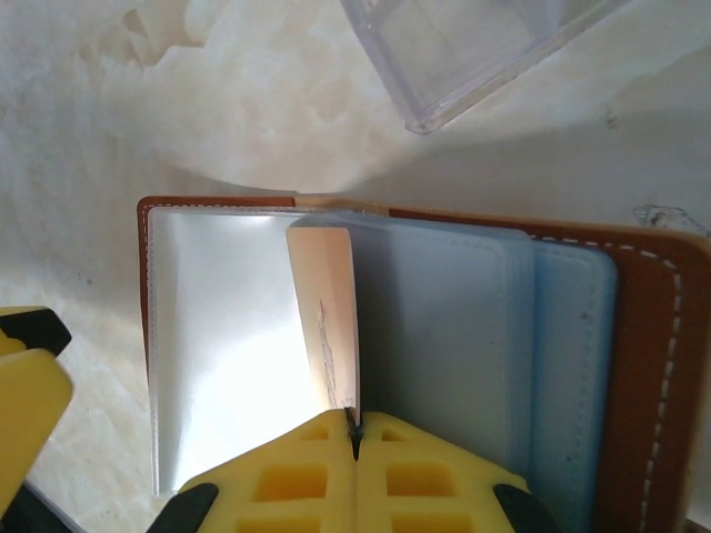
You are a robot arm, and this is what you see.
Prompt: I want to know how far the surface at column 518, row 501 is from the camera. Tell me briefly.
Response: 0.059 meters from the camera.

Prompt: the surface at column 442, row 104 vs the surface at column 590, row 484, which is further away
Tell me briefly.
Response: The surface at column 442, row 104, by depth.

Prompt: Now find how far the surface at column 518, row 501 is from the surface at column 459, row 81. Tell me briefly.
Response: Straight line: 0.081 meters.

